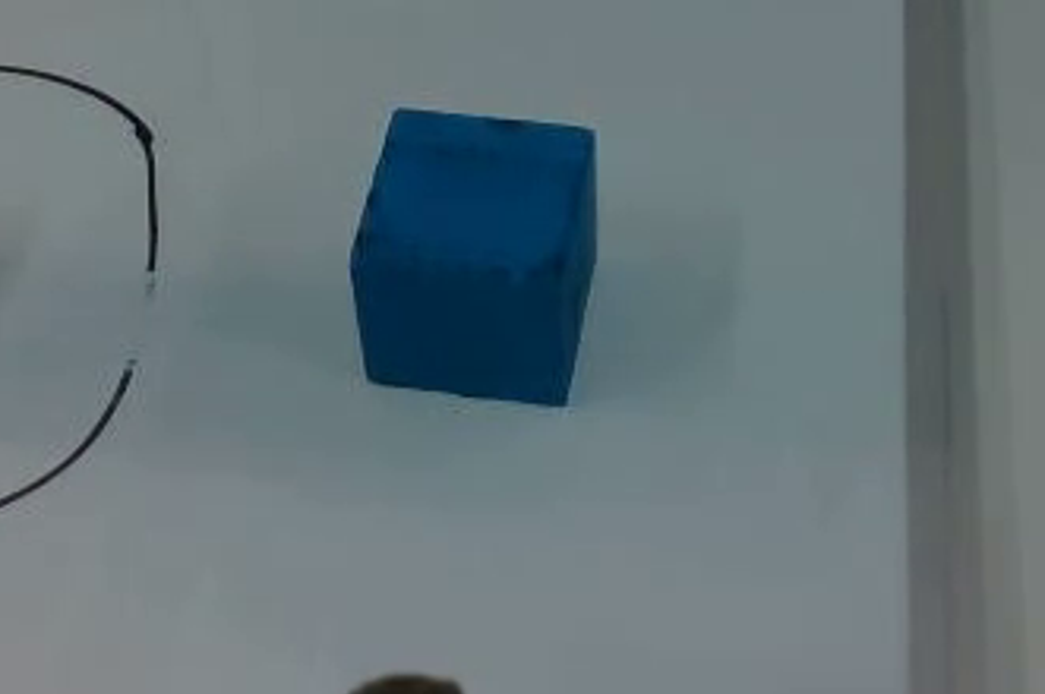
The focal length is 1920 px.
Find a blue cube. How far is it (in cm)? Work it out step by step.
Location: (475, 247)
Endpoints: (458, 391), (488, 119)
Apparent span = sqrt((488 - 458)**2 + (391 - 119)**2) = 274 px
True span ~ 6.6 cm
Distance from the camera = focal length * true span / apparent span = 1920 * 6.6 / 274 = 46.2 cm
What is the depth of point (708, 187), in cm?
50.8
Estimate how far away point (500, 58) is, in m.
0.544
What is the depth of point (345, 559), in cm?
43.8
